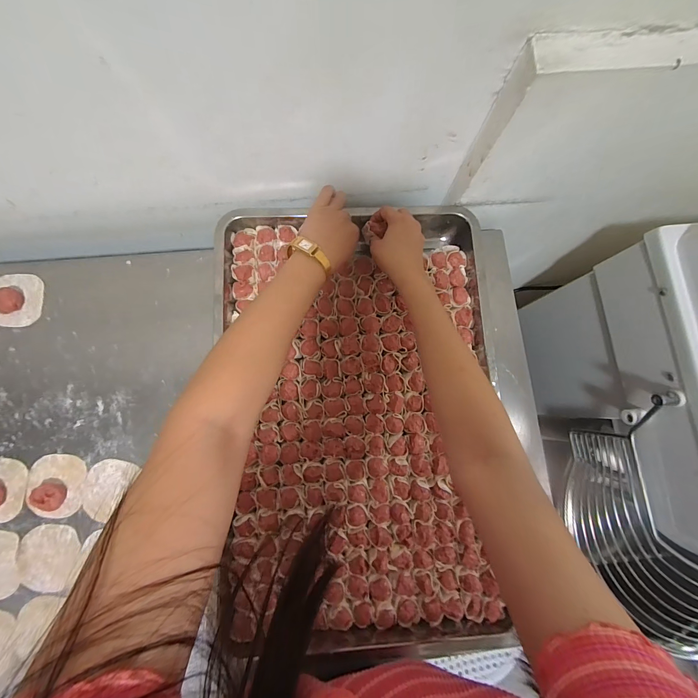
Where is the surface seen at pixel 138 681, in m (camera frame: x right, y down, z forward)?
(-0.093, 0.147, 0.142)

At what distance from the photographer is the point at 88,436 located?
46.5 centimetres

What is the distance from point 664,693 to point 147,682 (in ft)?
0.850

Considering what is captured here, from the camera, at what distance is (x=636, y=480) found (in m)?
0.522

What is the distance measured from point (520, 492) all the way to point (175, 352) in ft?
1.559

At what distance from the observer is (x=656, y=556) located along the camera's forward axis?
0.511 m

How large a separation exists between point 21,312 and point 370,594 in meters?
0.642

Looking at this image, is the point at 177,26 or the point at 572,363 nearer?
the point at 177,26

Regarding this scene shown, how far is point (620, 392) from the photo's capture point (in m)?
0.559

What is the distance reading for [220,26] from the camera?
0.279 m

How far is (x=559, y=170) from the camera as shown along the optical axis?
0.439 meters

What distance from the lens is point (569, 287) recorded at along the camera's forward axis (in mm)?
653

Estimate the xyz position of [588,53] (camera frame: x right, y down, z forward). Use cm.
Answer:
(22.1, -27.2, 29.7)

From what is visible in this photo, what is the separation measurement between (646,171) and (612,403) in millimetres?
372

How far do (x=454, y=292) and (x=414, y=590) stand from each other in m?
0.406

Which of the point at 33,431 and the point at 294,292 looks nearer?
the point at 294,292

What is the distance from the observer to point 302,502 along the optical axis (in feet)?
1.412

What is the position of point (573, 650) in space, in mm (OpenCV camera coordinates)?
(134, 180, 193)

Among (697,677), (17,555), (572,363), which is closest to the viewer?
(17,555)

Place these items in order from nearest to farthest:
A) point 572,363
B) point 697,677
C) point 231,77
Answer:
point 231,77 → point 572,363 → point 697,677

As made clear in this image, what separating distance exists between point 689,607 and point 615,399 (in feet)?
1.180

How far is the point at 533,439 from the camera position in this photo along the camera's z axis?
0.486 meters

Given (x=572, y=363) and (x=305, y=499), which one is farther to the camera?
(x=572, y=363)
